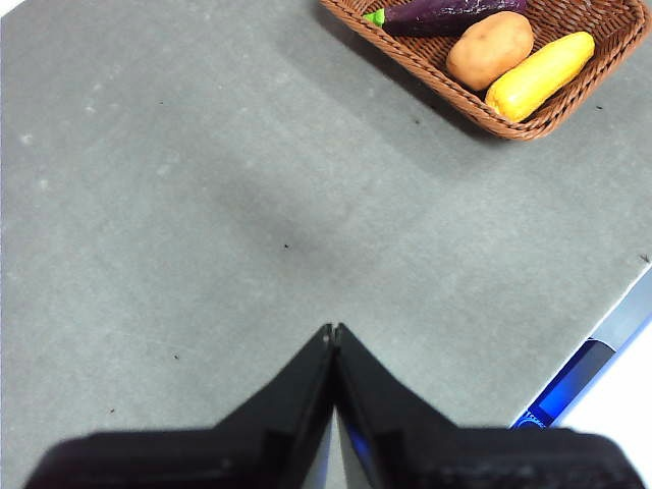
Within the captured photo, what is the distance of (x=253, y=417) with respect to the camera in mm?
81

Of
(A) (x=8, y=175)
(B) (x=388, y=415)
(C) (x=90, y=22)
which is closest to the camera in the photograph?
(B) (x=388, y=415)

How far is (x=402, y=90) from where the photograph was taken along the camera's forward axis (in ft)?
1.684

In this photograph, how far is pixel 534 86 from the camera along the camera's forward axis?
430mm

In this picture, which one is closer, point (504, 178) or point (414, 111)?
point (504, 178)

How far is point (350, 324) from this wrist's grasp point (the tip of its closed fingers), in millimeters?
303

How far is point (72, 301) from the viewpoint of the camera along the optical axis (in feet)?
1.558

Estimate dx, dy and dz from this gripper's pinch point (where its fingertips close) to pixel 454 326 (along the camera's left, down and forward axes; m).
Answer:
(-0.110, 0.047, 0.287)

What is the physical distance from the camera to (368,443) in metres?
0.078

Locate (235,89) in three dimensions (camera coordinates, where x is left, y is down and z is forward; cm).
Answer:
(11.4, -18.3, 54.3)

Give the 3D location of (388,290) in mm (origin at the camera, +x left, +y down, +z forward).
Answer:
(-52, 43, 438)

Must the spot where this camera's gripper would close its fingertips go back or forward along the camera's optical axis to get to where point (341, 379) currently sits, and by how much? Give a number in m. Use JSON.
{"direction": "back", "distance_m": 0.031}

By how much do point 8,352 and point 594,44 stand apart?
68.1 cm

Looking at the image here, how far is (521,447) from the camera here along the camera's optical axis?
54 mm

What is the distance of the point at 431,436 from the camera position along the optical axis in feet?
0.183

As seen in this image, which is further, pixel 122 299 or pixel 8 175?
pixel 8 175

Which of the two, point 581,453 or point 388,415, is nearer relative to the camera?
point 581,453

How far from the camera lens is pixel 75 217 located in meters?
0.510

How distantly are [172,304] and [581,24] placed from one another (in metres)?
0.519

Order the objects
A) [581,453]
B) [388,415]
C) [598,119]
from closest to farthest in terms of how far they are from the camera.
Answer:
1. [581,453]
2. [388,415]
3. [598,119]

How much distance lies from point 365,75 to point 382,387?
1.598 ft

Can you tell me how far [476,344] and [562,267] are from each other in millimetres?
109

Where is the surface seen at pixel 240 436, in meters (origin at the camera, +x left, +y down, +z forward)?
(0.011, 0.023, 0.056)

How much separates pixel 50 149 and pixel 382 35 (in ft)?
1.319

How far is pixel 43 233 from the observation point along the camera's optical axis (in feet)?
1.664

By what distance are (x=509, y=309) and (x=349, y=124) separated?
253 mm

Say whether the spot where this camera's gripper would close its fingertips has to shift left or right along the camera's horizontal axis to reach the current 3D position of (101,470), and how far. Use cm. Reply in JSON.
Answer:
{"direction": "left", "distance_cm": 2.6}
